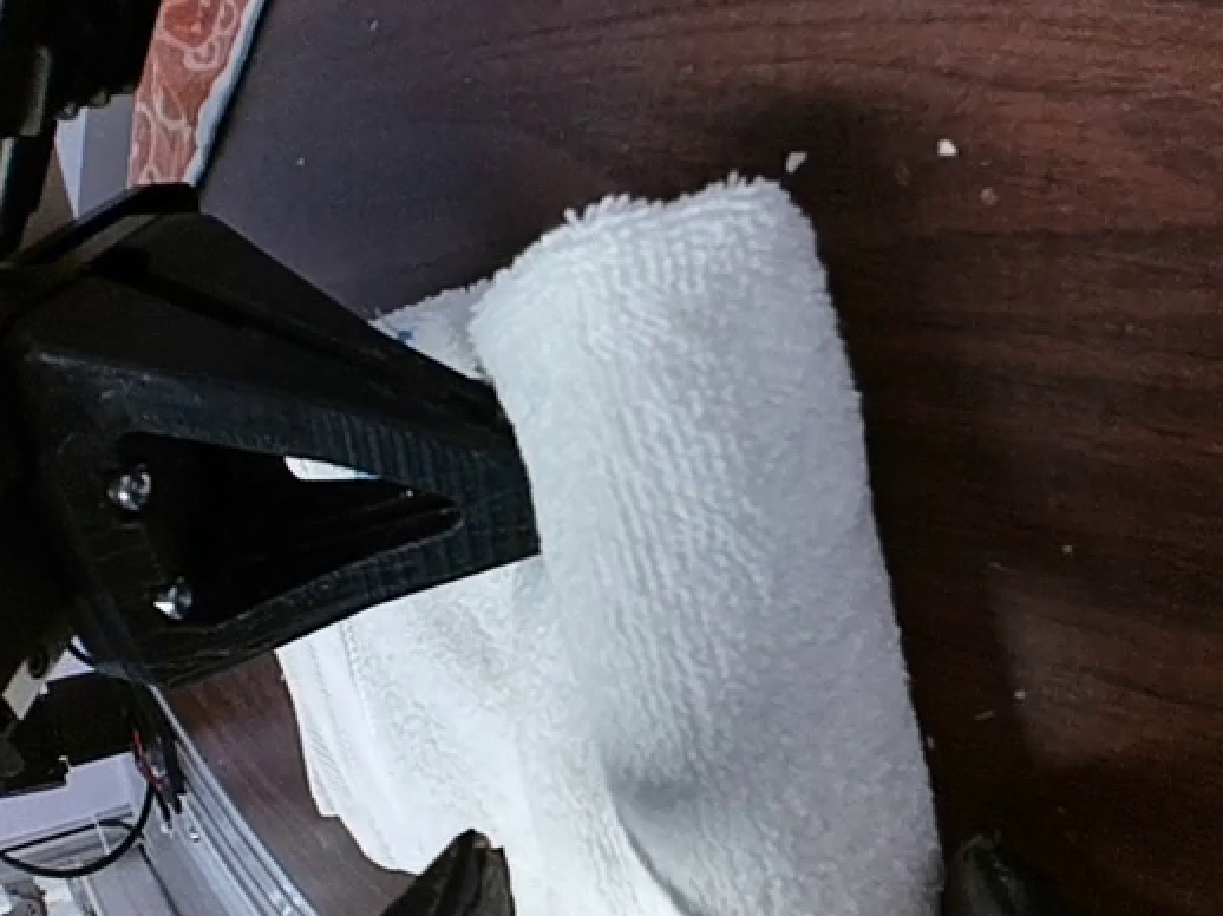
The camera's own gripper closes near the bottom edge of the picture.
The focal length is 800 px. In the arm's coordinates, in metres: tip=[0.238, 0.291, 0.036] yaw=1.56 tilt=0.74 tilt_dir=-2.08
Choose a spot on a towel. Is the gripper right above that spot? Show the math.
Towel: pixel (659, 704)
Going straight down, the gripper lands at: (723, 874)
Error right in the picture: about 0.003 m
Error up in the picture: about 0.029 m
Picture right, in the arm's axes = (cos(yaw), sin(yaw)) = (cos(1.56), sin(1.56)) = (0.011, 1.000)
Picture up, in the arm's axes = (-sin(yaw), cos(yaw)) = (-1.000, 0.011)
Move = error right * picture right + error up * picture up = 0.003 * (0.011, 1.000) + 0.029 * (-1.000, 0.011) = (-0.029, 0.003) m
Goal = tip + move = (0.238, 0.291) + (-0.029, 0.003) = (0.209, 0.294) m
Distance to move = sqrt((-0.029)^2 + 0.003^2) = 0.029 m
Lined up (within 0.02 m)? 0.029 >= 0.02, so no
